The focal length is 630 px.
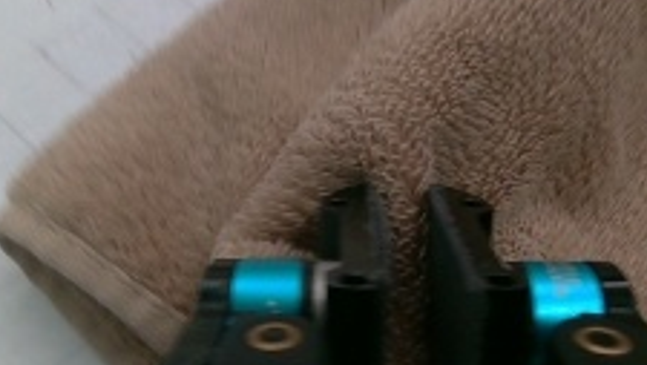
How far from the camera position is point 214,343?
0.245 feet

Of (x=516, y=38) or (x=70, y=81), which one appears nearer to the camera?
(x=516, y=38)

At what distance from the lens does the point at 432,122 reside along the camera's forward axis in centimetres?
10.2

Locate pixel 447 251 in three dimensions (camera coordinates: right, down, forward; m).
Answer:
(0.018, 0.010, 0.088)

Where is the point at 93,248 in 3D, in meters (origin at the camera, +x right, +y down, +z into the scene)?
(-0.037, 0.011, 0.100)

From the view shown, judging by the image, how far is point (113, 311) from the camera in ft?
0.321

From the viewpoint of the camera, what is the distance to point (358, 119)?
10.1 centimetres

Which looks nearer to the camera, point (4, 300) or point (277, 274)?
point (277, 274)

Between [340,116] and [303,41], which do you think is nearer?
[340,116]

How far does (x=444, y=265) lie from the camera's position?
0.088 m

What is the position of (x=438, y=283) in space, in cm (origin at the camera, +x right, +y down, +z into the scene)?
(1.7, 1.5, 9.0)

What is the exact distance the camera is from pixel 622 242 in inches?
4.59

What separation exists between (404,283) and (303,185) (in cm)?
2.2

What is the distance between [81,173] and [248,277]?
0.134 ft

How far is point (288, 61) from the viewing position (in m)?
0.135

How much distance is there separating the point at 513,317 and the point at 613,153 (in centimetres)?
7.1

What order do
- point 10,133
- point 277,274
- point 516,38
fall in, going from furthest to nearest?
1. point 10,133
2. point 516,38
3. point 277,274

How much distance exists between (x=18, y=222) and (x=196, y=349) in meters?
0.047

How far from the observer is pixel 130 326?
9.7cm

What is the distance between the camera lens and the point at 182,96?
0.408ft

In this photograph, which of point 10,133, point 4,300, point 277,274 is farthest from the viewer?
point 10,133

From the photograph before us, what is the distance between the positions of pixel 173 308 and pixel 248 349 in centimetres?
3.4

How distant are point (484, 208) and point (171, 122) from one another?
60mm
